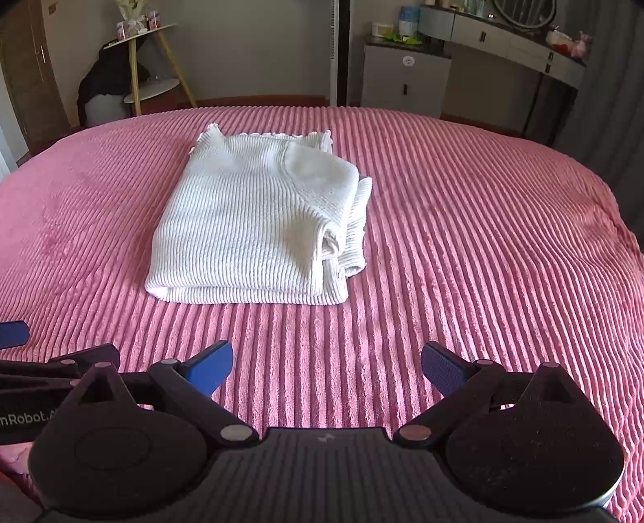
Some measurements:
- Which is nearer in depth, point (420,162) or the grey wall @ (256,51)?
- Point (420,162).
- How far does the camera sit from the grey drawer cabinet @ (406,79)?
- 46.9 inches.
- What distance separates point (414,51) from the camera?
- 42.5 inches.
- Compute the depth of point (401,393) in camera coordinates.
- 8.7 inches.
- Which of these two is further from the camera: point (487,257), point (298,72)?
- Point (298,72).
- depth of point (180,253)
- 10.0 inches.
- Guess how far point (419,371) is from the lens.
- 9.1 inches.
